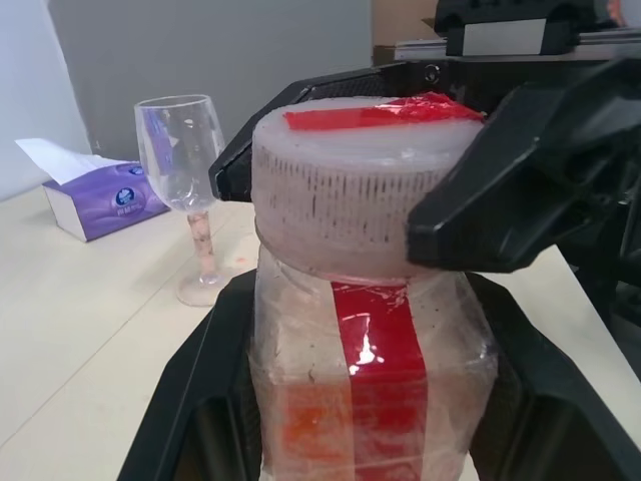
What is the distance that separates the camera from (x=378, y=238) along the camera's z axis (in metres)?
0.057

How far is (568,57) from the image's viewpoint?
0.090 meters

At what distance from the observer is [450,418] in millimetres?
63

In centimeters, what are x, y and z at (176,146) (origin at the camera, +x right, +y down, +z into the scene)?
(-10.6, -7.1, 29.1)

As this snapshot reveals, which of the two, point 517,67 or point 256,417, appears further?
point 517,67

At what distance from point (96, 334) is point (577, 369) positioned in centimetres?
35.0

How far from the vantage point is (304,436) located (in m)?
0.063

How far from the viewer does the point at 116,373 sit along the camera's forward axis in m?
0.285

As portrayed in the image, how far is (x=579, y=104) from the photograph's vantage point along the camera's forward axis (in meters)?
0.065

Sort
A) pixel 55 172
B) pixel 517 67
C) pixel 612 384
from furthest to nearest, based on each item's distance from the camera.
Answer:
pixel 55 172 → pixel 612 384 → pixel 517 67

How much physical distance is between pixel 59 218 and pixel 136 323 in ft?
0.834

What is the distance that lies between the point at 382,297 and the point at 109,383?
282mm

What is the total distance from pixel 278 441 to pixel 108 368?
27.8 centimetres

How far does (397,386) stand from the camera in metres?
0.058

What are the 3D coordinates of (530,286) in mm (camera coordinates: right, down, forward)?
(192, 40, 360)

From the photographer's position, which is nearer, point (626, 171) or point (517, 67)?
point (626, 171)

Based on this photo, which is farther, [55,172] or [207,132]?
[55,172]

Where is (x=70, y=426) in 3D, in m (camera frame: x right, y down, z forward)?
(-0.158, 0.116, 0.247)

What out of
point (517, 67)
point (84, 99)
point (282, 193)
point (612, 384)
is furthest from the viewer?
point (84, 99)

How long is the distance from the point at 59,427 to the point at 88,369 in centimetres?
5.0

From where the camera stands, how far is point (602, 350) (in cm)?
28.7

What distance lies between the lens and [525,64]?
0.093 m

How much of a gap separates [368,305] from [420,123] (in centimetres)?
3.0
